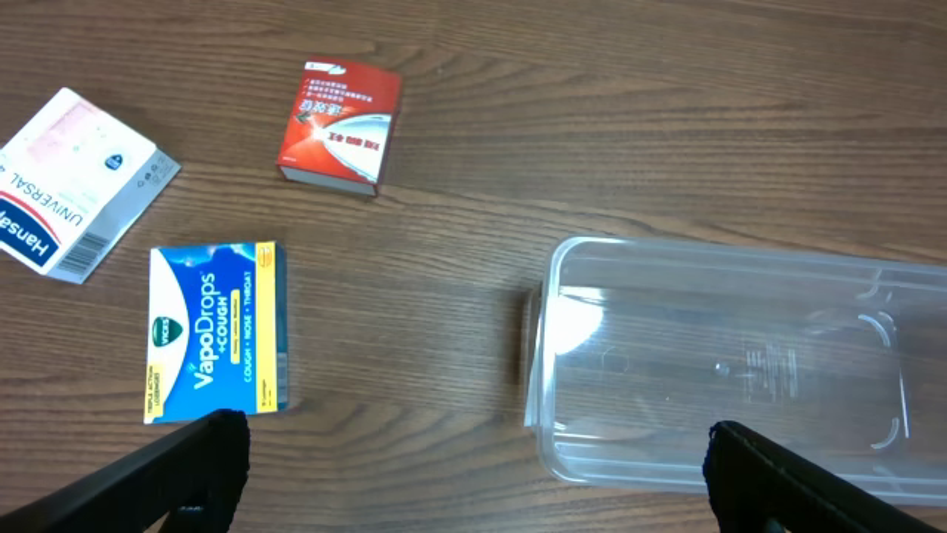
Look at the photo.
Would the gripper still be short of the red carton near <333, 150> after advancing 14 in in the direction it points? No
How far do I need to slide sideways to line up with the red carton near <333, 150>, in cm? Around 9.9 cm to the left.
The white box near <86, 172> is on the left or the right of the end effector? Left!
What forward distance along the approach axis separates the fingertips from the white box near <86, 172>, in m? Something like 0.237 m.
